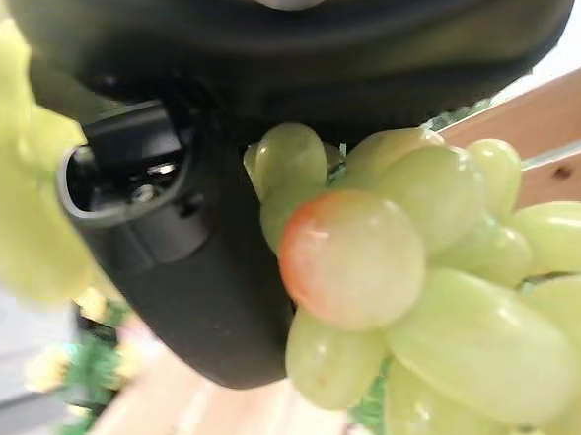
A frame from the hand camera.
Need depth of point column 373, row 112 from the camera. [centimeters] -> 6.5 cm
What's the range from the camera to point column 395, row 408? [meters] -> 0.060 m
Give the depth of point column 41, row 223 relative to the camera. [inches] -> 4.5 in
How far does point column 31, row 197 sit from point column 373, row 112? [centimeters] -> 12.7 cm
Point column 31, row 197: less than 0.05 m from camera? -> no
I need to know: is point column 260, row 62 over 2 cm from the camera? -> yes
